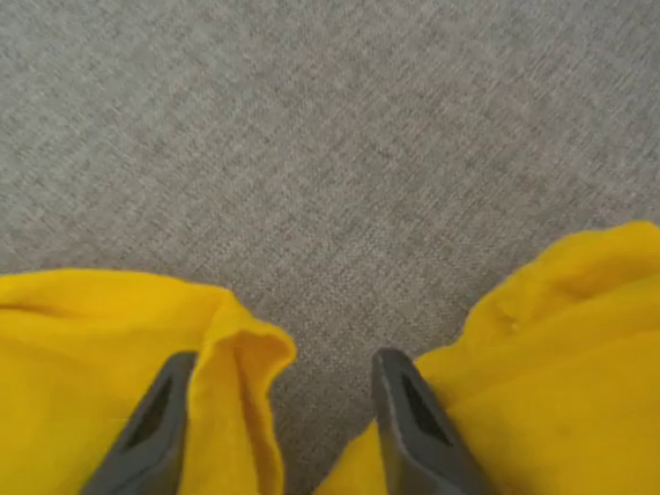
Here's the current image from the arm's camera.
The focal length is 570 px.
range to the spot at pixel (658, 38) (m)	0.14
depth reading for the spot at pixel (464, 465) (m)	0.07
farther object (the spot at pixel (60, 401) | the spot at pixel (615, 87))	spot at pixel (615, 87)
